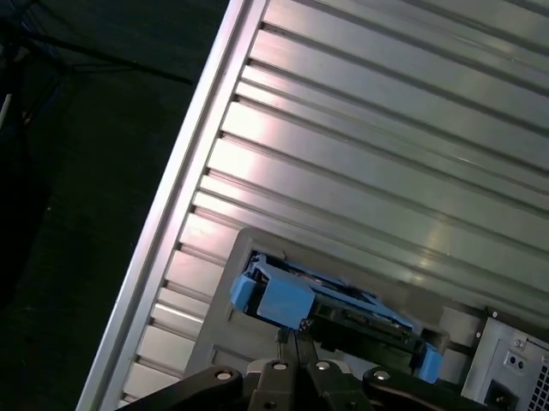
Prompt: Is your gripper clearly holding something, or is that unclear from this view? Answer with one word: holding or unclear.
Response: Unclear

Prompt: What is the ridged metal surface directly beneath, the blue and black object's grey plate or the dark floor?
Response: The grey plate

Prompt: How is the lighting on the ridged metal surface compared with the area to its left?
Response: Brighter, with shiny reflections

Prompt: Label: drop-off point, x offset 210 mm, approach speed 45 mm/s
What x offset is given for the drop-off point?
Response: 210 mm

Prompt: what is distance of the spot near [360, 318] to the camera
I need it in cm. No need to be exact.
Response: about 19 cm

